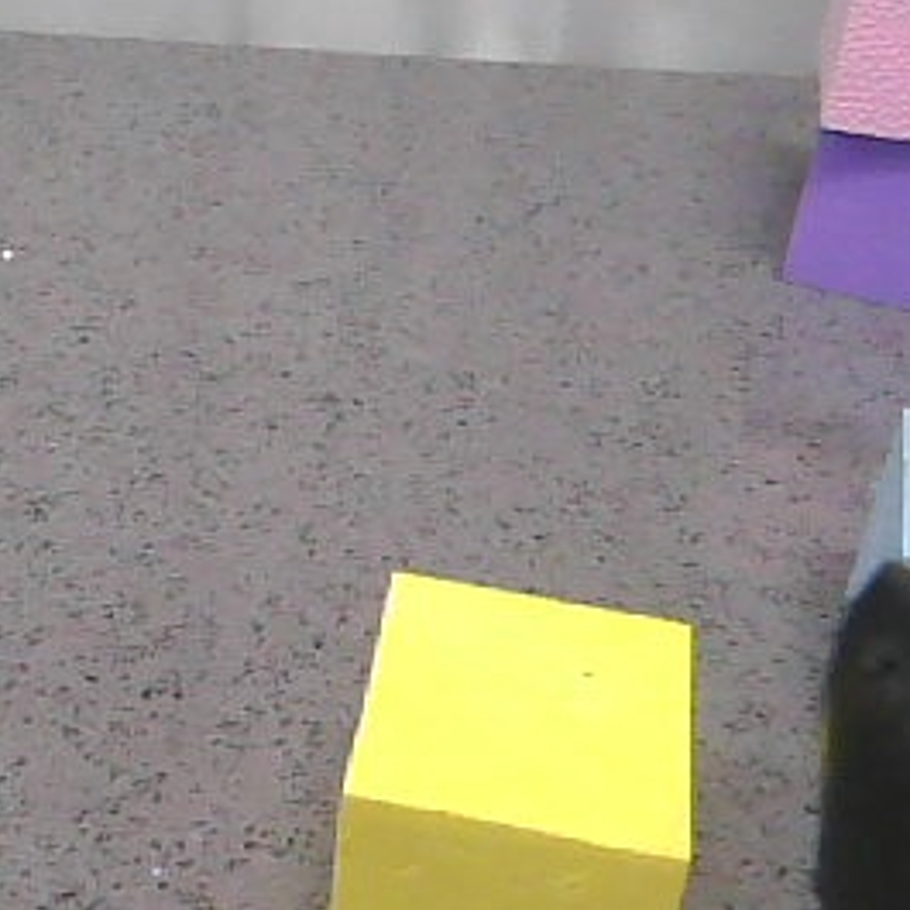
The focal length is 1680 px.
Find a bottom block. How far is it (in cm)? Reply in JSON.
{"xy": [901, 221], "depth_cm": 53.1}
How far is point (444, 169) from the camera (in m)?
0.615
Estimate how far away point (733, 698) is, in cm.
40.0
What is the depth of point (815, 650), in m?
0.415
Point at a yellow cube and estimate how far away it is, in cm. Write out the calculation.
Location: (513, 873)
Opposite edges: (344, 785), (691, 855)
Span in the image = sqrt((691 - 344)**2 + (855 - 785)**2) = 354 px
Physical span ~ 5.9 cm
Depth = focal length * physical span / span in the image = 1680 * 5.9 / 354 = 28.0 cm
